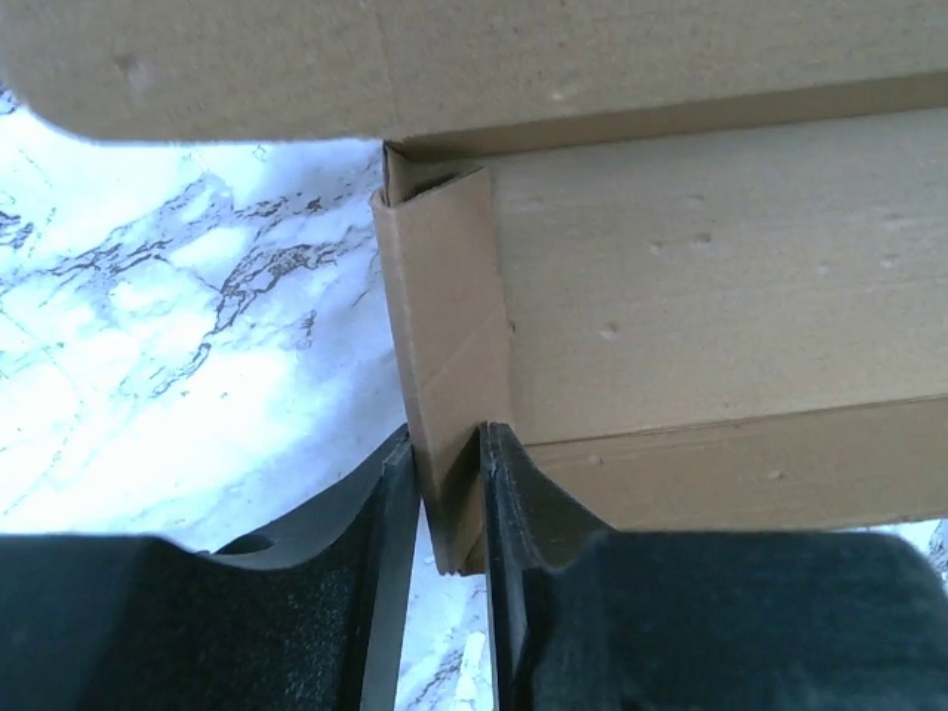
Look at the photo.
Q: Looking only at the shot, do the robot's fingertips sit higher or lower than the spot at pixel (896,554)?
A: higher
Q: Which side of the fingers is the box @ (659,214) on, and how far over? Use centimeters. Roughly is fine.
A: right: 6
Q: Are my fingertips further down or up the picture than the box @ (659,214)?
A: down
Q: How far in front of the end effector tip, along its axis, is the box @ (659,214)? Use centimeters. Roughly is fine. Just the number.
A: 7
